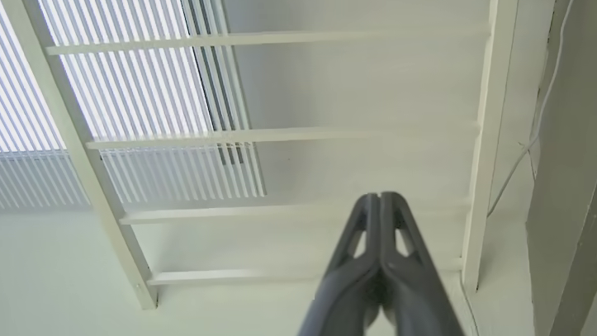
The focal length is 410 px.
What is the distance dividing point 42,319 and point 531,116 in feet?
4.61

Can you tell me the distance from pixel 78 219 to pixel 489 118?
3.780 feet

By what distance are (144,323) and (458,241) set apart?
854 mm

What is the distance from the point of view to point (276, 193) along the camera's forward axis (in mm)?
1168

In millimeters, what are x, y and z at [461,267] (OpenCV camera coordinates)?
(416, 256, 980)

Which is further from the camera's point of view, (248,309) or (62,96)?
(248,309)

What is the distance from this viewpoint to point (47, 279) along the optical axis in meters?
1.22

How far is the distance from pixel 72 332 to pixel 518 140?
1.28 meters

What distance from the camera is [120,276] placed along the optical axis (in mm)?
1185

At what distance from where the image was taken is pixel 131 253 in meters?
1.06

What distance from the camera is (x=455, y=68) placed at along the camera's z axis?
94.9cm

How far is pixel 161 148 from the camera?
3.364 ft

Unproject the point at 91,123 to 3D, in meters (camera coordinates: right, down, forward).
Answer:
(-0.458, -0.100, 0.991)

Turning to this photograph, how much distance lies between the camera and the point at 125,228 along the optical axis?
104.6 centimetres

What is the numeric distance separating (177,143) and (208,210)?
177 mm

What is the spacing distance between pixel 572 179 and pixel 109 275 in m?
1.19

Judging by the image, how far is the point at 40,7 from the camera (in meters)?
0.81

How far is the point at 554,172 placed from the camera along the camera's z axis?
82.6 centimetres

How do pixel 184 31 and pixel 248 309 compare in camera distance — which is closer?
pixel 184 31

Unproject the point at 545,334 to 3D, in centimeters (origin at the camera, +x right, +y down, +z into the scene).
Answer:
(59.5, 40.7, 88.7)
